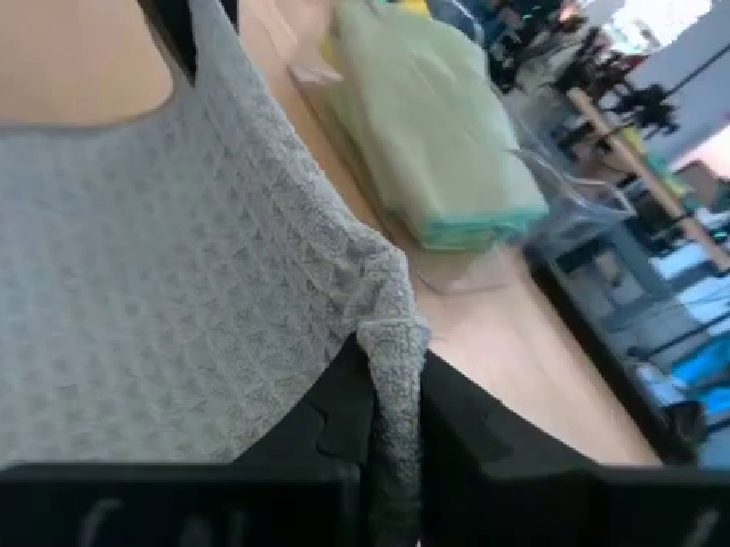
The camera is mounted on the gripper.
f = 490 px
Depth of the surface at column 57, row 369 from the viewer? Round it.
About 14 centimetres.

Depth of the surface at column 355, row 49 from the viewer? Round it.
About 36 centimetres.

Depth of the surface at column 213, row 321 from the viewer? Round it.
About 15 centimetres.

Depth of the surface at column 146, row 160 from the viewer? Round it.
About 18 centimetres.

